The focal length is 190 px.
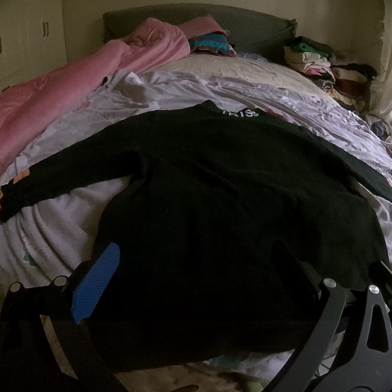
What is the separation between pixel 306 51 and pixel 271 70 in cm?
57.6

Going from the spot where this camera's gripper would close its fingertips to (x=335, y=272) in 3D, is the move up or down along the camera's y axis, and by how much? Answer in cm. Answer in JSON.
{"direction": "down", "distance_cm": 6.0}

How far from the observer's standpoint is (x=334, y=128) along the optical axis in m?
0.45

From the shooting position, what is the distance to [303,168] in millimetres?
283

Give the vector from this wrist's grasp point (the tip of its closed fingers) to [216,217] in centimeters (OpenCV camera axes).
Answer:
(2.4, -0.9, 7.0)

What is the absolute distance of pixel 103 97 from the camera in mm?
490

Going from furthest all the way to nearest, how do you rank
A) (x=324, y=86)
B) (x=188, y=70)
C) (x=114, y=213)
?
(x=324, y=86)
(x=188, y=70)
(x=114, y=213)

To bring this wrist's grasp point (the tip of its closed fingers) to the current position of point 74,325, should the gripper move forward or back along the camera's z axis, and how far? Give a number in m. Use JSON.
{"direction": "back", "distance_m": 0.088}

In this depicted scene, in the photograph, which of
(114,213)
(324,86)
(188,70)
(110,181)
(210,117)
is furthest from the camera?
(324,86)

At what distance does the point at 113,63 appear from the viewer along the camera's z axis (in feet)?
1.91

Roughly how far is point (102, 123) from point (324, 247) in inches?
17.82

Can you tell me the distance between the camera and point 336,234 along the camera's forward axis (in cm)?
19.0

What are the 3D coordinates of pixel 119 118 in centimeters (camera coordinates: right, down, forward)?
(-16.6, -16.7, 35.1)

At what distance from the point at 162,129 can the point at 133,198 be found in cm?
17.1

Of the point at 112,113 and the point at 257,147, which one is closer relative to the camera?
the point at 257,147

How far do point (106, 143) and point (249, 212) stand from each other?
0.848 ft

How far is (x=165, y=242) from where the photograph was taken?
0.17 metres

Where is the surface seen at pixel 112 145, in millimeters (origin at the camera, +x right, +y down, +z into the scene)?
(-143, -86, 286)

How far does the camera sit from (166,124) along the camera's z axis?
32.5 cm

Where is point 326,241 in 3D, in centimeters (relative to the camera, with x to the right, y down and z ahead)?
(16.3, 5.7, 18.6)

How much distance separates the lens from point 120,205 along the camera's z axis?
7.33 inches

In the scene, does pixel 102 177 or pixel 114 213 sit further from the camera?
pixel 102 177

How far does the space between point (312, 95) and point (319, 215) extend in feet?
2.93

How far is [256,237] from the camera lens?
18.9 cm

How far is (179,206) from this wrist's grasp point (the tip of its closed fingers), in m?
0.08

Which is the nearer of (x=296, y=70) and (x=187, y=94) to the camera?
(x=187, y=94)

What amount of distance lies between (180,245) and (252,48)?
2105mm
